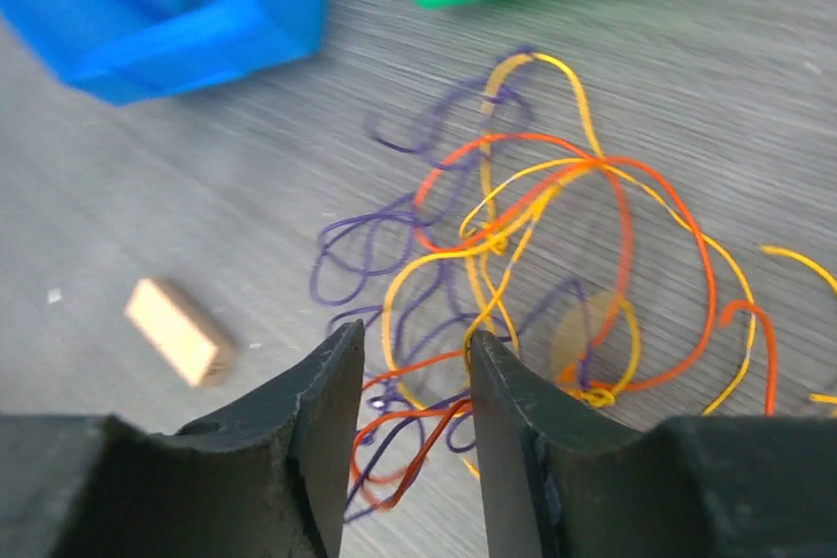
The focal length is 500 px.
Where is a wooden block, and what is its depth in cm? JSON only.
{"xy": [180, 330], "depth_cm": 26.7}
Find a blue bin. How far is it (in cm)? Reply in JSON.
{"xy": [133, 49], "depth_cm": 25.3}
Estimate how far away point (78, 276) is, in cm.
34.2
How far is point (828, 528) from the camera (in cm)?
3.0
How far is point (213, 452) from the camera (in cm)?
4.4
